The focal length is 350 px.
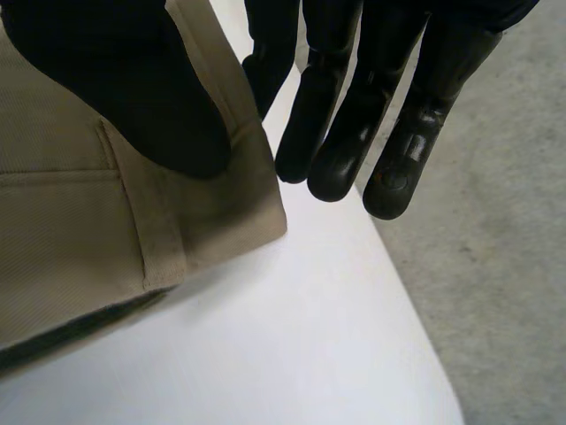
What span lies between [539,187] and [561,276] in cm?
13.1

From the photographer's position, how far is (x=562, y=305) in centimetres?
49.4

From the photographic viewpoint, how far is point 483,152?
0.514 metres

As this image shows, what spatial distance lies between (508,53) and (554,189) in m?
0.197

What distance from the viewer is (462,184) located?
542mm

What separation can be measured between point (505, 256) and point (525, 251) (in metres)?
0.028

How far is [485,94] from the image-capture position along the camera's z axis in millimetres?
499

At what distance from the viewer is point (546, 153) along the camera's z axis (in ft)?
1.550

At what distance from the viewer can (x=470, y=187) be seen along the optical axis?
0.534 m

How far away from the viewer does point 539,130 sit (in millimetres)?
472

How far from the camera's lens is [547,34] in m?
0.451

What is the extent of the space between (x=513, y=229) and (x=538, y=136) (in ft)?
0.444

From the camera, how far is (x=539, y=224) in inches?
19.35

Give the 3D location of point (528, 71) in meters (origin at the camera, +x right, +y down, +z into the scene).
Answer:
(0.337, -0.187, 0.468)

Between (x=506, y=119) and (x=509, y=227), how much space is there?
0.157 m

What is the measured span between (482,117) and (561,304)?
291 millimetres

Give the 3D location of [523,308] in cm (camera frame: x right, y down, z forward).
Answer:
(37.2, 15.1, 52.6)

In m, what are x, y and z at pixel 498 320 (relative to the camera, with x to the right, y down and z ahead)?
(0.353, 0.180, 0.558)
